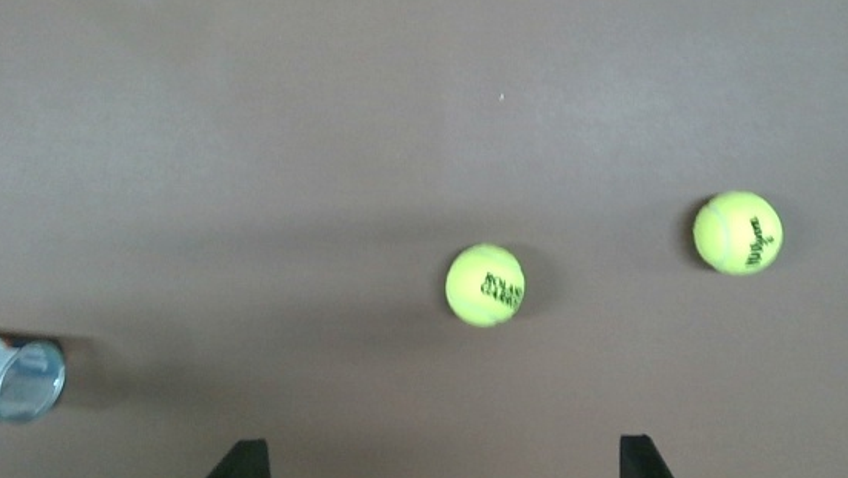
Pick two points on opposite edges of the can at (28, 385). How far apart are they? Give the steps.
True span ≈ 8.1 cm
Edges: (28, 337), (28, 421)
Span in the image = 421 − 337 = 84 px
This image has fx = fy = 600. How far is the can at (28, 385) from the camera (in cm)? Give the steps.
Distance = focal length × true span ÷ span in the image = 600 × 8.1 ÷ 84 = 57.9 cm
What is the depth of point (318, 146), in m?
0.55
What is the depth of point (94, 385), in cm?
59.4
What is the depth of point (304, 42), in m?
0.54
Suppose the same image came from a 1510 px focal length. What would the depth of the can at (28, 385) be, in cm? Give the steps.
Distance = focal length × true span ÷ span in the image = 1510 × 8.1 ÷ 84 = 145.6 cm
